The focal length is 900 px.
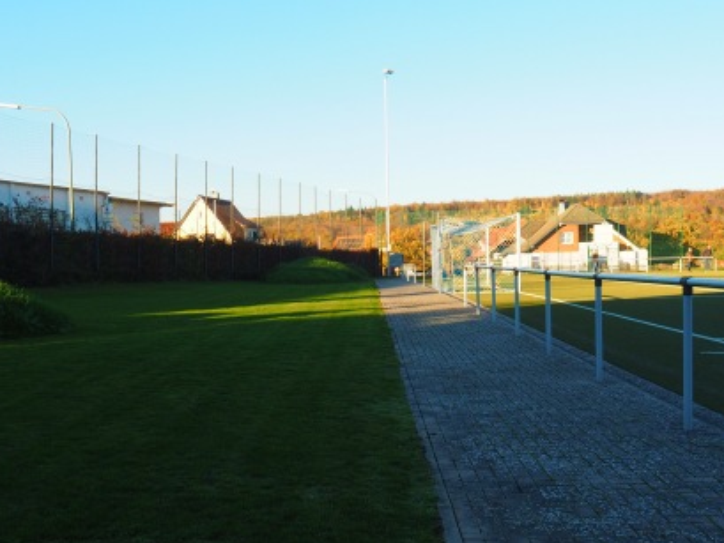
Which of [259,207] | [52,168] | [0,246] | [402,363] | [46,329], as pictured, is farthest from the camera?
[259,207]

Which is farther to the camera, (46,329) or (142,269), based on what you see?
(142,269)

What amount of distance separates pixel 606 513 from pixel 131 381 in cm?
562

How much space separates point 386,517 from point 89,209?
97.5ft

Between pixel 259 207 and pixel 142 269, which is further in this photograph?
pixel 259 207

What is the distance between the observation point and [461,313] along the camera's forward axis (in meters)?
19.8

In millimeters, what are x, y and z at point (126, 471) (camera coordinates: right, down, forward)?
(-1318, 1120, 4961)

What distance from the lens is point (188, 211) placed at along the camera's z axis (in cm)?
3919

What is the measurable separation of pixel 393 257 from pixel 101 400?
172 feet

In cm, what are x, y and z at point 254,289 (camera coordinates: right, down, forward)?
(-400, 66, 3313)

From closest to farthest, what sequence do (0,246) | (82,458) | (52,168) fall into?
(82,458) → (0,246) → (52,168)

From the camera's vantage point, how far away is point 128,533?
3810 mm

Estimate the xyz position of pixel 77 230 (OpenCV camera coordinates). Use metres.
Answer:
(-9.17, -1.31, 28.83)

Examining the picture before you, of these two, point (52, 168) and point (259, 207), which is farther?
point (259, 207)

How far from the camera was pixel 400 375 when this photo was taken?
9445 millimetres

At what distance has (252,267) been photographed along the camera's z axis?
141 ft

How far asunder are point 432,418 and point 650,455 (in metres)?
1.84

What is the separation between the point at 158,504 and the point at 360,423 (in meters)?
2.47

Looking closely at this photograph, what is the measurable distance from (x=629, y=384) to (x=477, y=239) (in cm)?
2688

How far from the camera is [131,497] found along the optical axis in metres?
4.40

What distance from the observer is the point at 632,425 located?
6.43 m

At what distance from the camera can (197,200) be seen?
40594mm

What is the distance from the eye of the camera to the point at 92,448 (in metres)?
5.57
